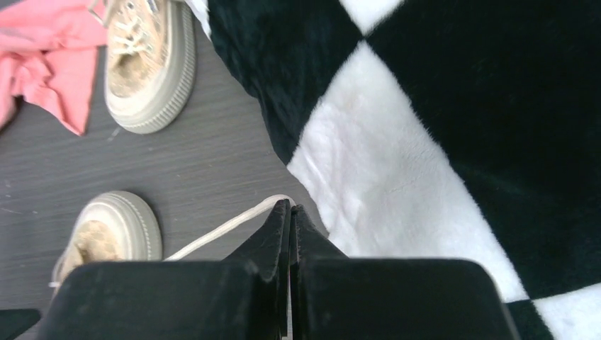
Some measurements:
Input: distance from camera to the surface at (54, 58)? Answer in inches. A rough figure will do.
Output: 17 in
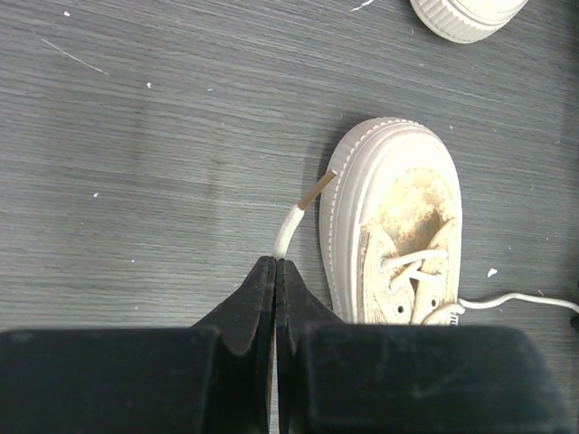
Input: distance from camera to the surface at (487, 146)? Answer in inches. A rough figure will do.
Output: 13 in
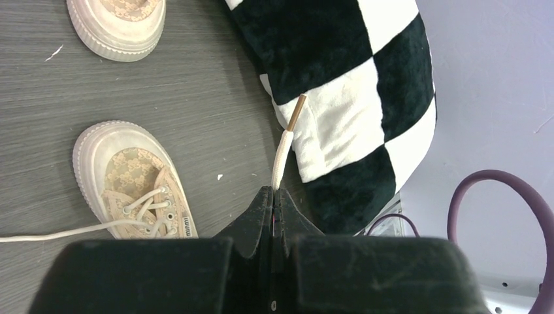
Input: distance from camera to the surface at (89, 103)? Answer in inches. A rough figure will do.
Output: 12 in
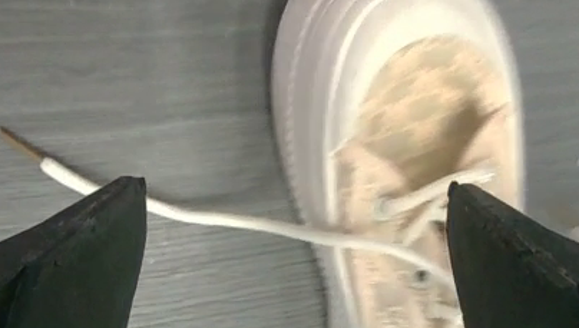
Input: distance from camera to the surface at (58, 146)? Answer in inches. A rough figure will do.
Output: 9 in
